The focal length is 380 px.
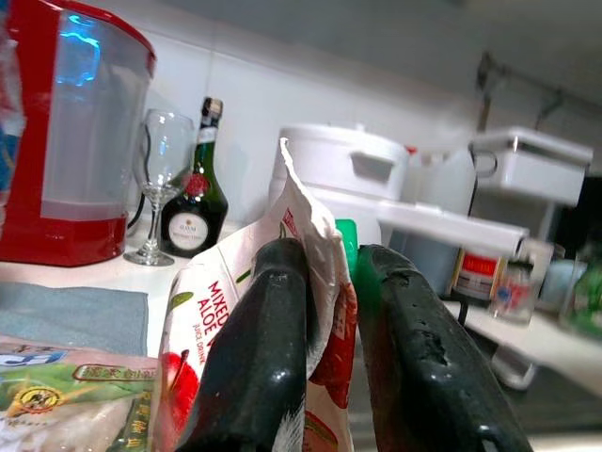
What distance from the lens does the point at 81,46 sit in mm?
398

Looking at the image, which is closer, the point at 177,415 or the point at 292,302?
the point at 292,302

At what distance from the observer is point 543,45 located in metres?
0.853

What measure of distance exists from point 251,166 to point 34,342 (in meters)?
0.509

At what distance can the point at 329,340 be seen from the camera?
8.4 cm

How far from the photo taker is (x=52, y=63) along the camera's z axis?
387 mm

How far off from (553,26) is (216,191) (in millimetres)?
779

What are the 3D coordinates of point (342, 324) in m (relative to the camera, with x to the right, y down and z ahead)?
(0.009, 0.022, 0.081)

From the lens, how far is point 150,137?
0.528 m

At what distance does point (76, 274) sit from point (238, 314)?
0.413m

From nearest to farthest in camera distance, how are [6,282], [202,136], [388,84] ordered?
[6,282]
[202,136]
[388,84]

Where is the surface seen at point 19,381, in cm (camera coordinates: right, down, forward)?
(-12.0, 6.8, 16.2)

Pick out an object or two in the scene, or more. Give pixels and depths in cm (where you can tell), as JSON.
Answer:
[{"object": "dark bottle", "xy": [198, 189], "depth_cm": 55.4}, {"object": "wine glass", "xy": [161, 179]}]

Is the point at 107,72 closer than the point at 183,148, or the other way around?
the point at 107,72

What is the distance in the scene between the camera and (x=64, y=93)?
1.304 feet

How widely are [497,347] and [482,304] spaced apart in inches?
9.84

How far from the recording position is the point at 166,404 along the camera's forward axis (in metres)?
0.113

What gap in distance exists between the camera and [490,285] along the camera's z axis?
0.584 m
